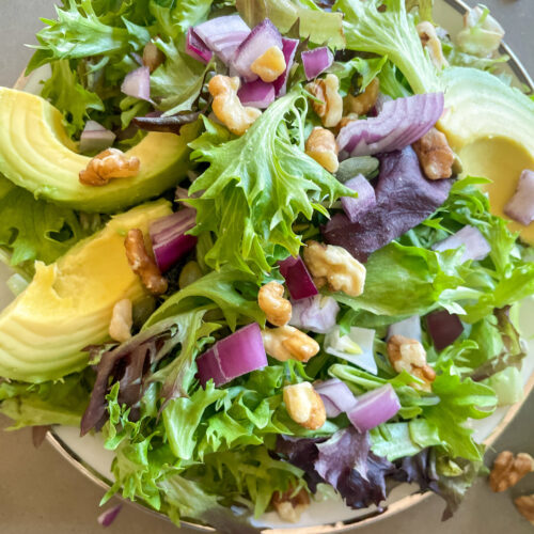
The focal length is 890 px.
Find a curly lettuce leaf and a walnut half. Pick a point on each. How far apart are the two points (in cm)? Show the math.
Curly lettuce leaf: pixel (260, 186), depth ≈ 31.2 cm
Walnut half: pixel (109, 168), depth ≈ 34.0 cm
Difference in the image plane ≈ 5.8 cm
Depth difference = 34.0 − 31.2 = 2.8 cm
Total distance = √(difference in the image plane² + depth difference²) = √(5.8² + 2.8²) = 6.4 cm
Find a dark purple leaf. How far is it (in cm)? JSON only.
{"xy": [391, 206], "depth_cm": 35.4}
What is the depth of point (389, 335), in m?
0.375
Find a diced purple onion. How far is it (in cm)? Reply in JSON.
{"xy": [391, 126], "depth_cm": 35.4}
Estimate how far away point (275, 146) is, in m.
0.324
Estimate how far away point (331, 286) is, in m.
0.347
